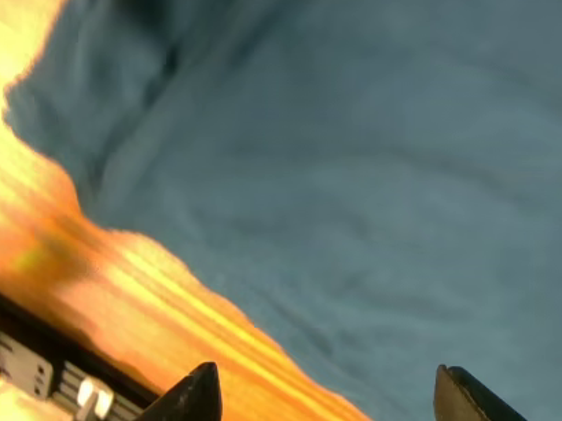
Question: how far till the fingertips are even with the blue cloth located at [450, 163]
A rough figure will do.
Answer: approx. 13 cm

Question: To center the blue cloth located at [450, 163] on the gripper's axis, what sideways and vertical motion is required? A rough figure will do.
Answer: right by 5 cm and up by 1 cm

